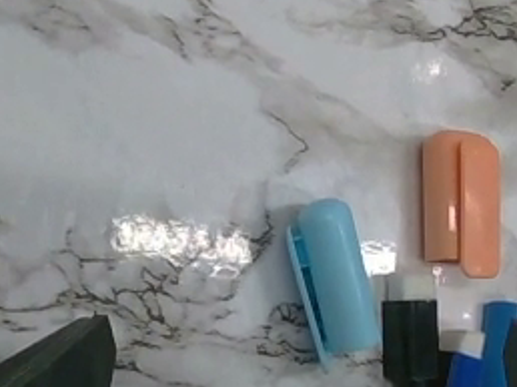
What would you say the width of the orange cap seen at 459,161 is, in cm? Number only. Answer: 2.3
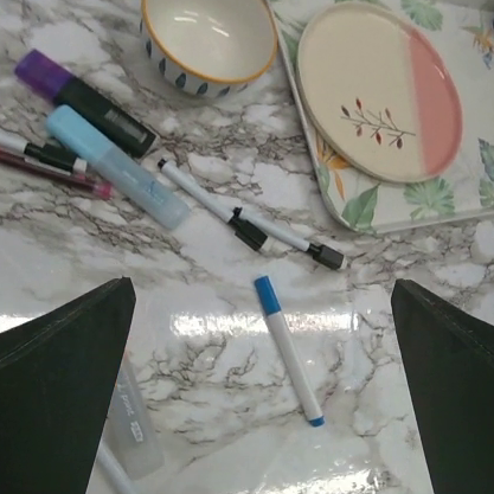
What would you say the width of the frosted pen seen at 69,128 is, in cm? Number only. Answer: 2.2
